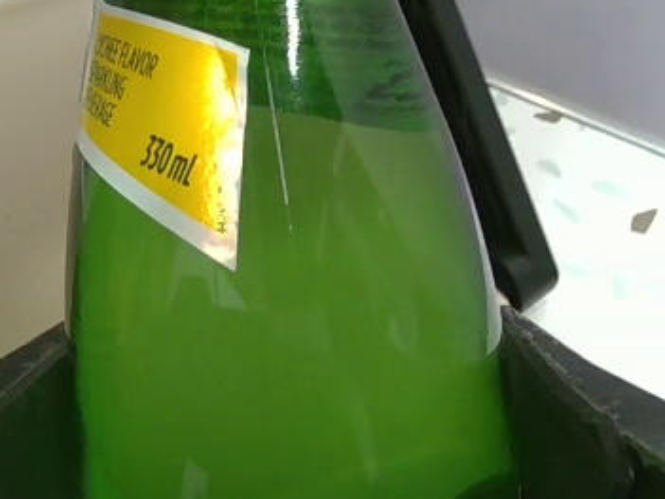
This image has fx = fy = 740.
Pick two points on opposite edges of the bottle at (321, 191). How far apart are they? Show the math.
Physical size ≈ 5.3 cm
Endpoints: (70, 218), (462, 177)
Size in pixels = √((462 − 70)² + (218 − 177)²) = 394 px
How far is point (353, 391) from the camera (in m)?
0.090
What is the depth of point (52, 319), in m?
0.219
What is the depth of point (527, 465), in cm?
11.2
